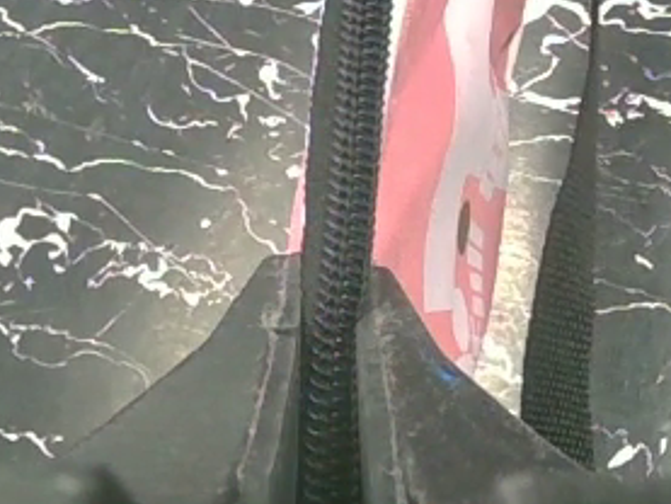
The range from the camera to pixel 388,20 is 13 cm.
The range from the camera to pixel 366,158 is 13 cm.
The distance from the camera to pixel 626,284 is 45 cm.
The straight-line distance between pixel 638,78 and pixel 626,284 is 10 cm.
